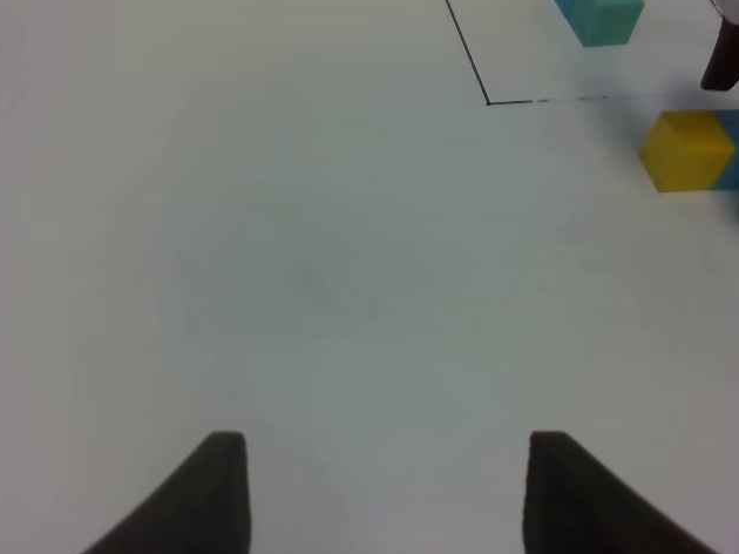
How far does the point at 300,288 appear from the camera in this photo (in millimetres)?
376

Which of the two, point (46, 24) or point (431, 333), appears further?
point (46, 24)

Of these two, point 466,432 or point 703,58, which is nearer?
point 466,432

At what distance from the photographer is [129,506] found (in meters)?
0.30

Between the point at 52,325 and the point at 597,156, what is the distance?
330mm

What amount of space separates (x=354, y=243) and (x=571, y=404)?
5.59 inches

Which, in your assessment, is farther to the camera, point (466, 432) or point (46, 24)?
point (46, 24)

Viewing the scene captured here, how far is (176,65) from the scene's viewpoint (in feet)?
1.59

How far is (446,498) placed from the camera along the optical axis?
0.31m

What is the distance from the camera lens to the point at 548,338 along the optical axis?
0.36 meters

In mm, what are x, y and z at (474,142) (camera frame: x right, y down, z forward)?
(66, -85, 452)

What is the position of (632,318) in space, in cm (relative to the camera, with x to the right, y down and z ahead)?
(13.7, 2.2, 37.5)

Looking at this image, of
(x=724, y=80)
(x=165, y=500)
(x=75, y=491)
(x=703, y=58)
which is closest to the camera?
(x=165, y=500)

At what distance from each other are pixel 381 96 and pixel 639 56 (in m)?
0.19

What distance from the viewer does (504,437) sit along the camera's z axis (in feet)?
1.08

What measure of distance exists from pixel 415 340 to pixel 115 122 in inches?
9.39

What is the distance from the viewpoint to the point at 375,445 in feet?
1.06

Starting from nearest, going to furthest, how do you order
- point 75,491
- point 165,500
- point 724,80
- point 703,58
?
point 165,500 → point 75,491 → point 724,80 → point 703,58

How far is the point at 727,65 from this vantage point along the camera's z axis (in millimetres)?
389

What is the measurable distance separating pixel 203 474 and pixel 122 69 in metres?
0.44

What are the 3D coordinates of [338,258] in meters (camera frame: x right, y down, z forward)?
(-0.017, -0.010, 0.390)

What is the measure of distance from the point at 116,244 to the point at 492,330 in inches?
8.10

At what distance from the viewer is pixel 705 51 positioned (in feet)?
1.72
